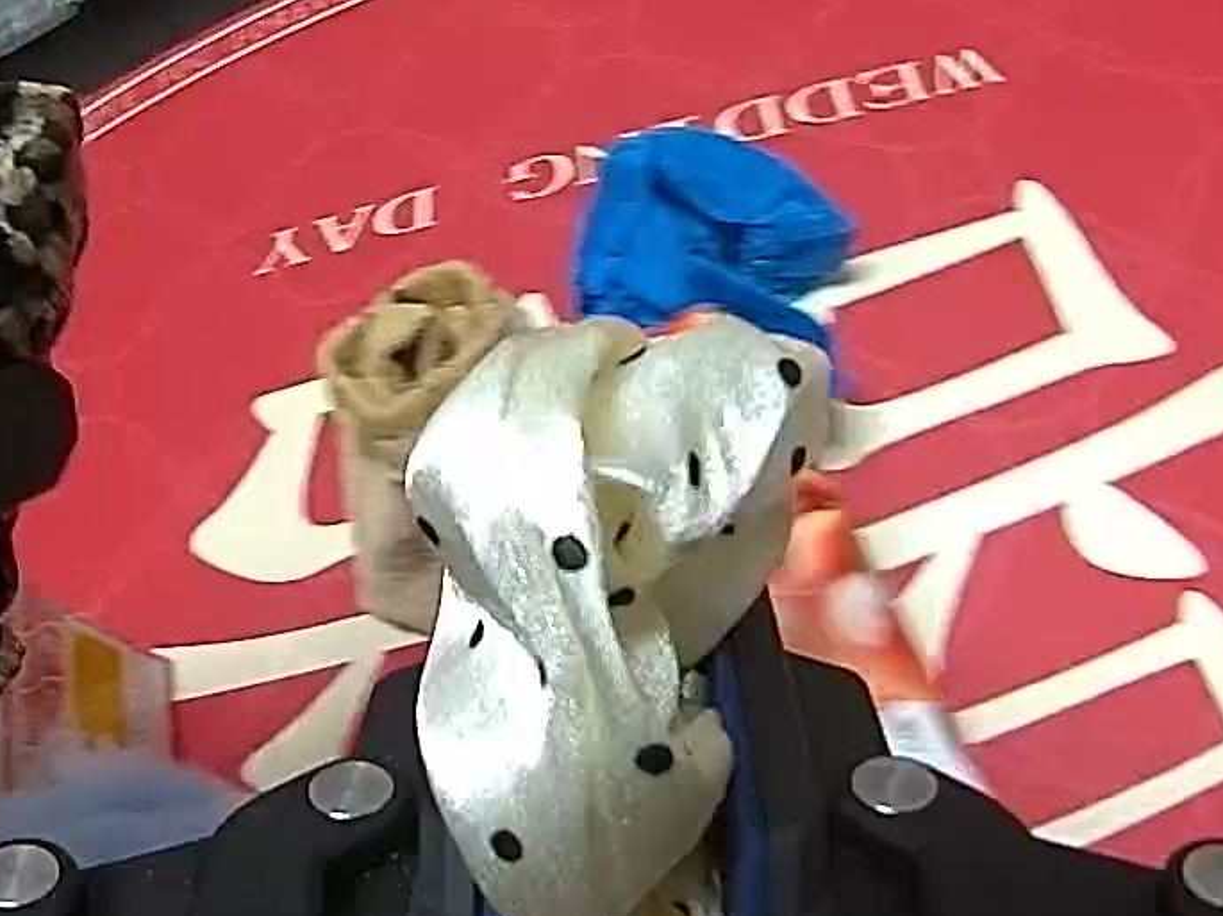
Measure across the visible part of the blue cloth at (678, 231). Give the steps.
Real size ≈ 6.9 cm
Opposite edges: (586, 205), (836, 278)
Size in the image = √((836 − 586)² + (278 − 205)²) = 260 px
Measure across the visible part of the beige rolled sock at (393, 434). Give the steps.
Real size ≈ 7.4 cm
Opposite edges: (353, 541), (459, 262)
Size in the image = √((459 − 353)² + (541 − 262)²) = 298 px
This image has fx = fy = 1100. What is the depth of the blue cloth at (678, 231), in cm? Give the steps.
Depth = focal length × real size ÷ size in the image = 1100 × 6.9 ÷ 260 = 29.2 cm
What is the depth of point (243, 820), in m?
0.076
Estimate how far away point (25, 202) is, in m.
0.119
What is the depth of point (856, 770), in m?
0.083
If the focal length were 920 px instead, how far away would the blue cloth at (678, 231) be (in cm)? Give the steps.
Depth = focal length × real size ÷ size in the image = 920 × 6.9 ÷ 260 = 24.4 cm
